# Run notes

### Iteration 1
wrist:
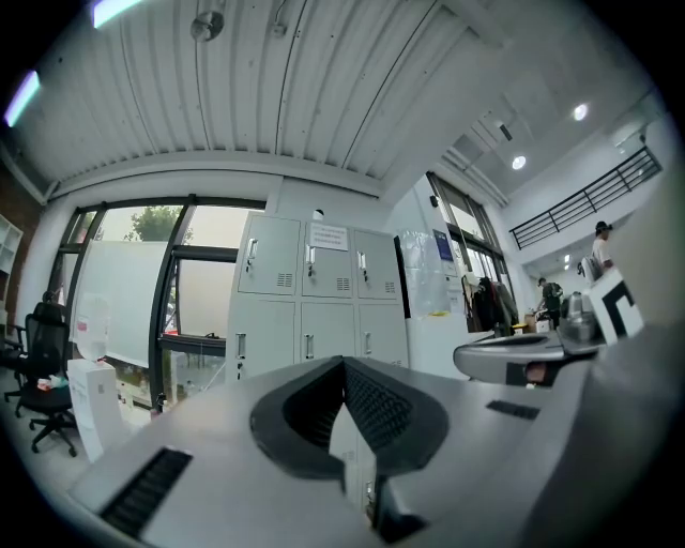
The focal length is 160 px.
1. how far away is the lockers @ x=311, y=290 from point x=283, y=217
About 439 millimeters, straight-line.
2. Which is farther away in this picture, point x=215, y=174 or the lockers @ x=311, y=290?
Point x=215, y=174 is further away.
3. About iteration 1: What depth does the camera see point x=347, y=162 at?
It's about 1559 millimeters away.
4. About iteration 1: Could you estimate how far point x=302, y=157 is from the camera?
Roughly 1477 millimeters from the viewpoint.

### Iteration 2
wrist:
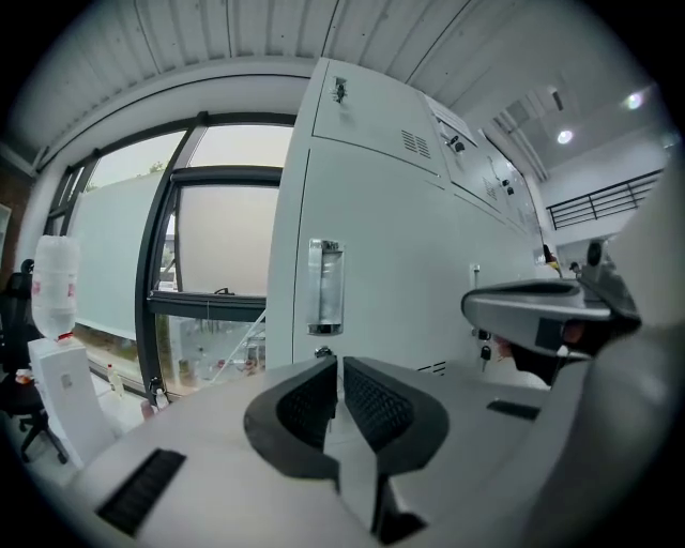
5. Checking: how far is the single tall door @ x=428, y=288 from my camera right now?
Approximately 228 millimeters.
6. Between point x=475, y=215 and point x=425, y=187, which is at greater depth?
point x=475, y=215
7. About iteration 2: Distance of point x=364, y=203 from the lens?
Roughly 210 millimeters from the viewpoint.
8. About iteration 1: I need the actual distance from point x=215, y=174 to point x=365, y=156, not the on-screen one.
Around 1595 millimeters, point to point.

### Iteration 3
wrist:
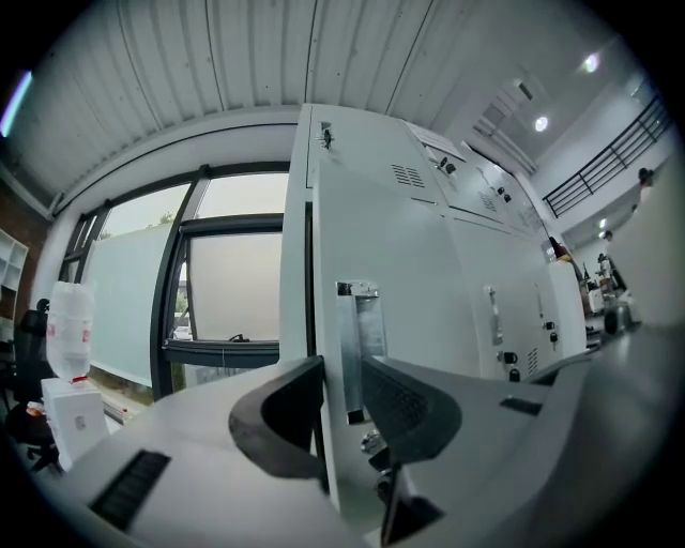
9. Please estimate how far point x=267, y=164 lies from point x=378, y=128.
That's roughly 1318 millimeters.
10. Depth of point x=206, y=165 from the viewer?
1057 millimeters, roughly.
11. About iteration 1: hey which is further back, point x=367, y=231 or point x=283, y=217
My answer is point x=367, y=231.
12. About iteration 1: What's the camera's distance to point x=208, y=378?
Close to 1097 millimeters.
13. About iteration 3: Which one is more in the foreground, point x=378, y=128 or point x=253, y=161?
Pretty sure it's point x=378, y=128.
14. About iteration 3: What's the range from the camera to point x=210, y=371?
Close to 790 millimeters.
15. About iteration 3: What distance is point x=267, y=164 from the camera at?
It's about 1229 millimeters away.
